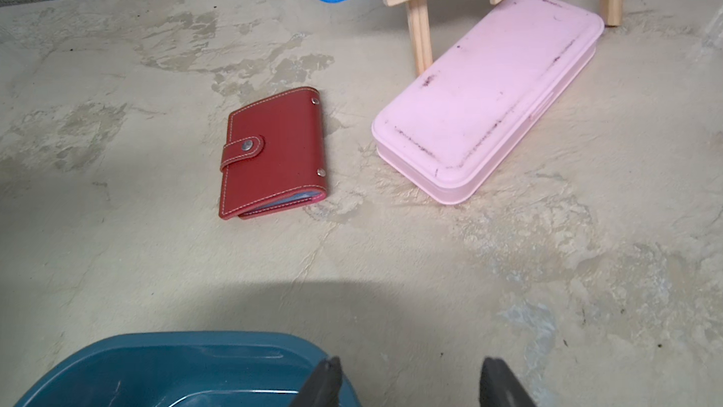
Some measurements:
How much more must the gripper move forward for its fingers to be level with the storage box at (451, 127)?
17.0 cm forward.
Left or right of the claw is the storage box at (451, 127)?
Right, no doubt.
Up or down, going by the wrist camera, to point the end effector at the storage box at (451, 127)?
Go up to aim at the storage box at (451, 127).
